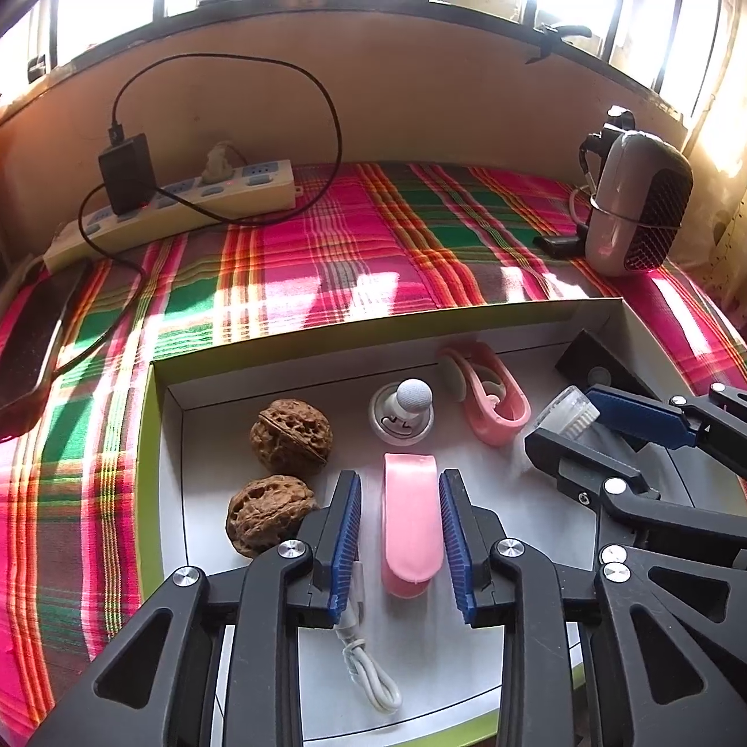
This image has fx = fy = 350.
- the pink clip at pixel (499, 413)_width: 0.025m
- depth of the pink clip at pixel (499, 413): 0.146m
